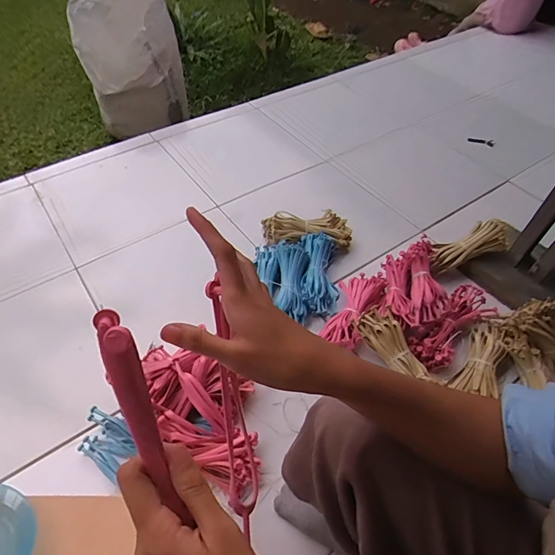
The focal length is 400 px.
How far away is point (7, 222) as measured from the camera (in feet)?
3.344

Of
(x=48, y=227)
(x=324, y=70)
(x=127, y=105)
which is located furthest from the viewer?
(x=324, y=70)

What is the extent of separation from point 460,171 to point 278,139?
65.3 centimetres

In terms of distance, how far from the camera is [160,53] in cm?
138.7

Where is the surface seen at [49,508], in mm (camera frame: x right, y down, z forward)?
(-241, 245, 421)

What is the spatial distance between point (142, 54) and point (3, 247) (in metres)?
0.811

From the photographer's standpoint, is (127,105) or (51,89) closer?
(127,105)

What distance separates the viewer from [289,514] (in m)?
0.622

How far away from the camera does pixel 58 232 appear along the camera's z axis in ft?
3.382

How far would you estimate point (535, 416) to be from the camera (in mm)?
301

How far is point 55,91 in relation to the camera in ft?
6.295

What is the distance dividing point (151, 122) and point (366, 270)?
3.561ft

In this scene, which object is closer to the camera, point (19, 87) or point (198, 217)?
point (198, 217)

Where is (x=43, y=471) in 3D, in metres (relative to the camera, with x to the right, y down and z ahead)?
(-0.402, 0.334, 0.683)

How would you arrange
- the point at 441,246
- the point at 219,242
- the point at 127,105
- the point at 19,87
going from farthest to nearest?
1. the point at 19,87
2. the point at 127,105
3. the point at 441,246
4. the point at 219,242

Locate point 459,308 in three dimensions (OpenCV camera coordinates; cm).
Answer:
(37.2, 6.3, 81.4)

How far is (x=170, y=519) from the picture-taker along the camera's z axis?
0.693 ft

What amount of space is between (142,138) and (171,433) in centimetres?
97.6

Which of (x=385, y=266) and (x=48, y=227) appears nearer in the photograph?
(x=385, y=266)

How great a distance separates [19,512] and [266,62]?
7.235ft

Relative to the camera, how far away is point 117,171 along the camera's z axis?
1207mm

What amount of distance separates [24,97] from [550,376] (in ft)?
7.527

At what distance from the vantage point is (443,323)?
0.794m
